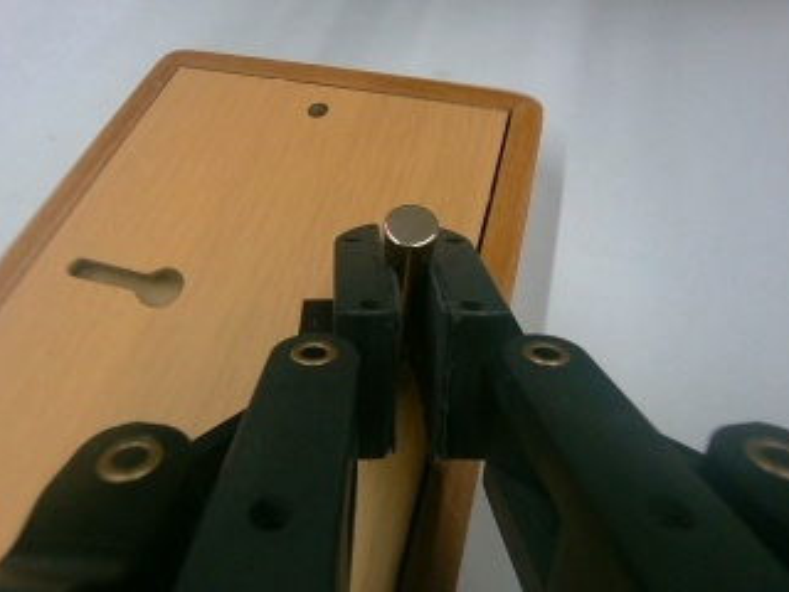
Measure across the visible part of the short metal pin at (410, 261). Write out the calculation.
Actual span ≈ 1.6 cm
Edges: (410, 205), (410, 297)
Span in pixels = 297 − 205 = 92 px
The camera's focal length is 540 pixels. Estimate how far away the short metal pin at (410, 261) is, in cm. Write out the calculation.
Depth = focal length × actual span ÷ span in pixels = 540 × 1.6 ÷ 92 = 9.4 cm
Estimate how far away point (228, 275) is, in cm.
12.5
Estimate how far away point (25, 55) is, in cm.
21.9
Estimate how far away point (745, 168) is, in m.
0.159
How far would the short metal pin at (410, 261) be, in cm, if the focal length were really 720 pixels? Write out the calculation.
Depth = focal length × actual span ÷ span in pixels = 720 × 1.6 ÷ 92 = 12.5 cm
